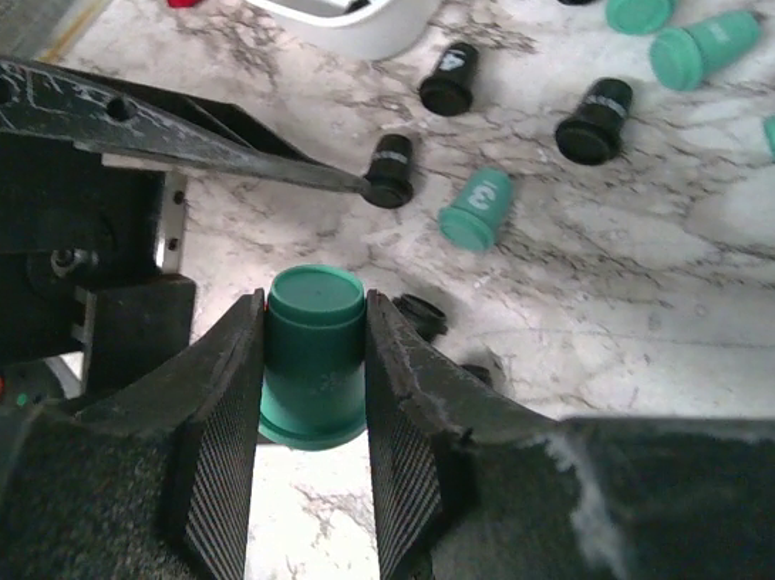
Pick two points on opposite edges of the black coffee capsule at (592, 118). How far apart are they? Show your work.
Physical size ≈ 4.9 cm
Endpoints: (582, 164), (602, 78)
Size in pixels = sqrt((602 - 582)^2 + (164 - 78)^2) = 88 px
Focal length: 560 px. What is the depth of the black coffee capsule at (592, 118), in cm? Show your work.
Distance = focal length * physical size / size in pixels = 560 * 4.9 / 88 = 31.2 cm
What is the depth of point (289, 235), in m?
0.404
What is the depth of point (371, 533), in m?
0.311
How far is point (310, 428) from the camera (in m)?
0.141
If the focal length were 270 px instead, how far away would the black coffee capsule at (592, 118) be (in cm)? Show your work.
Distance = focal length * physical size / size in pixels = 270 * 4.9 / 88 = 15.0 cm
